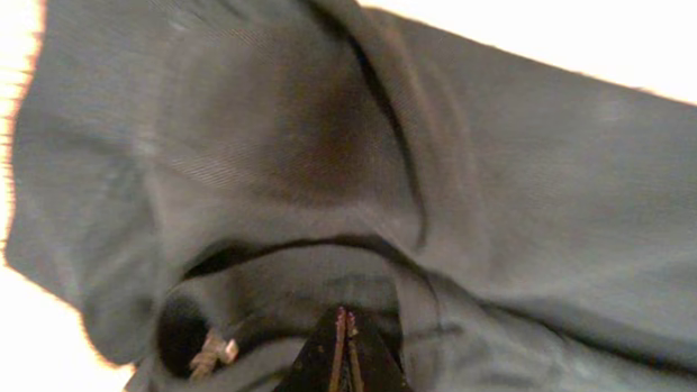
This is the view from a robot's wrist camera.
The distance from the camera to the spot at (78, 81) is 144 mm.
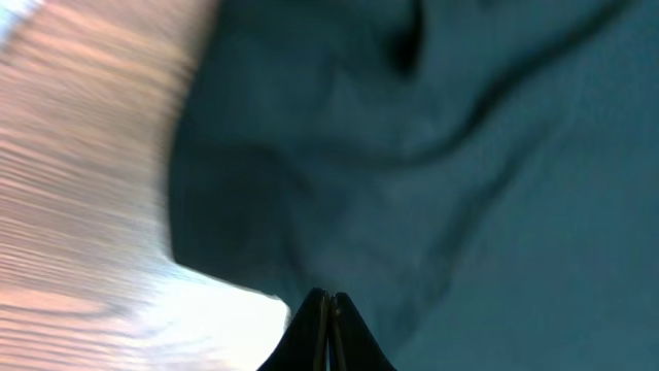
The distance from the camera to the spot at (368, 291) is 229 mm.
